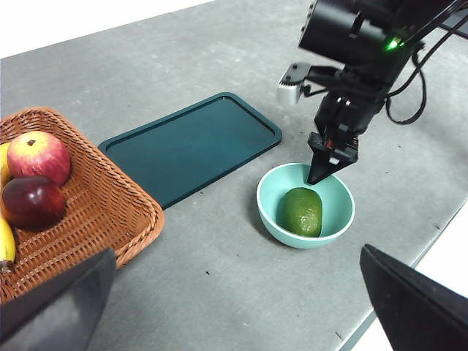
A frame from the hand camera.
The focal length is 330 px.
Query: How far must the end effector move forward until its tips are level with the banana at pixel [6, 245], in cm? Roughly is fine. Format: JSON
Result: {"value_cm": 21}
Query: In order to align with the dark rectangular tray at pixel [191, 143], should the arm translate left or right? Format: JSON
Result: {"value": "left"}
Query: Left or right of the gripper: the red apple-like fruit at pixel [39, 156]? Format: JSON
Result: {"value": "left"}
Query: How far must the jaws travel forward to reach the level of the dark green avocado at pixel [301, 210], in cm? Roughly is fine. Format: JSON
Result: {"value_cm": 26}
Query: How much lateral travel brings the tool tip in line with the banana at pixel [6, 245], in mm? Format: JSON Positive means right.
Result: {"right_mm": -254}
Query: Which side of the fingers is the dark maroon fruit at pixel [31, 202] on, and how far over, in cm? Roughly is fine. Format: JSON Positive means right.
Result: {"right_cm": -23}
